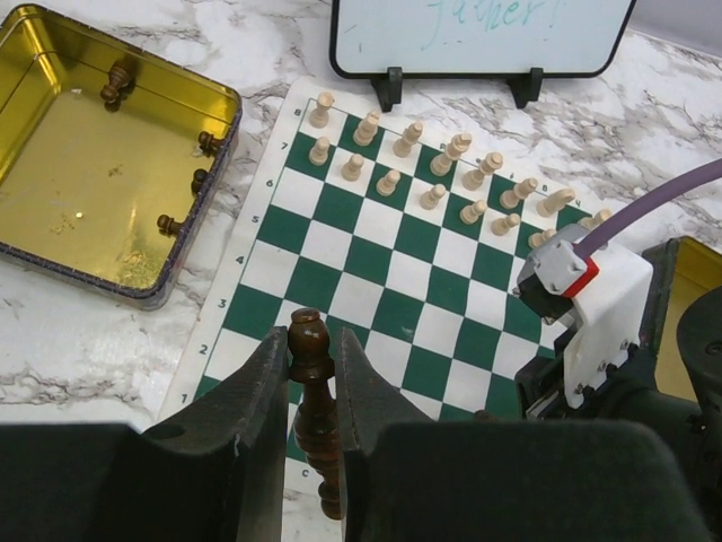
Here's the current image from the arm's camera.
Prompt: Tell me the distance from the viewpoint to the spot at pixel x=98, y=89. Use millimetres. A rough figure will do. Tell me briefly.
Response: Around 384 mm.

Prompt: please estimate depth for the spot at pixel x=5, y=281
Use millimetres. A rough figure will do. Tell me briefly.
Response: About 330 mm from the camera.

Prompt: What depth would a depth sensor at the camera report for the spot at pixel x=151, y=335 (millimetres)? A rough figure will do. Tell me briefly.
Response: About 348 mm.

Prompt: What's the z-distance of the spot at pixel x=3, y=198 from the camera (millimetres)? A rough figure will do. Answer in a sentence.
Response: I'd estimate 340 mm.

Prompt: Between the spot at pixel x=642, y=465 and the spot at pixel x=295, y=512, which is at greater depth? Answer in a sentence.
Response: The spot at pixel x=295, y=512 lies farther out.

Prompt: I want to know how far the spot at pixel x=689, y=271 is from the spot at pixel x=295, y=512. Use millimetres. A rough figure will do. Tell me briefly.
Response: Estimated: 429 mm.

